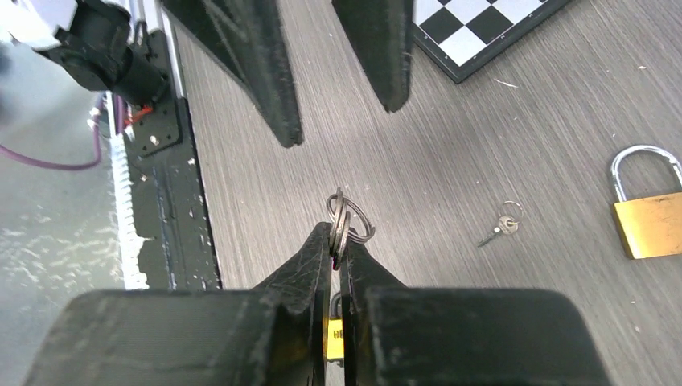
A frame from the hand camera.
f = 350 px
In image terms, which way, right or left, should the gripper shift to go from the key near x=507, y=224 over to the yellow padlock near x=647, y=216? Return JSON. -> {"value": "right"}
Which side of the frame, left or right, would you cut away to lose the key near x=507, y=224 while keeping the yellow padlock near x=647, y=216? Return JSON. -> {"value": "left"}
